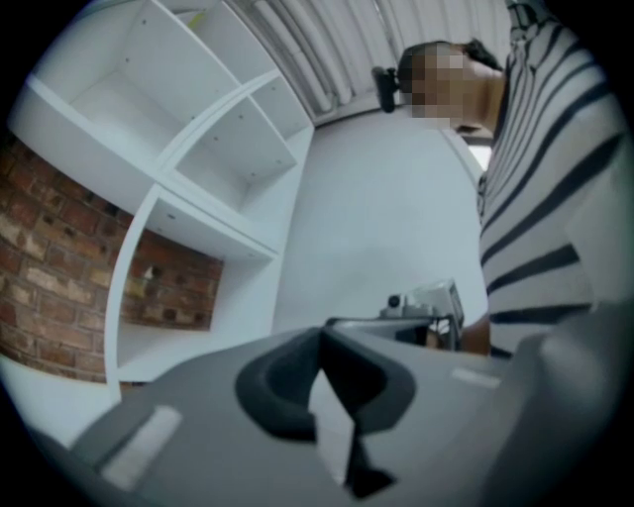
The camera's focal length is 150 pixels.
The z-distance from the camera to pixel (258, 287) is 34 cm.
From where the picture was taken, pixel (333, 256) is about 68 cm away.
In the depth comparison of pixel (427, 142) and pixel (419, 337), the closer one is pixel (419, 337).
Pixel (348, 125) is at a depth of 108 cm.
Of the two, pixel (261, 328) and pixel (300, 202), the one nearest the camera is pixel (261, 328).
The vector from pixel (258, 287) to pixel (300, 202) has a length of 69 cm.
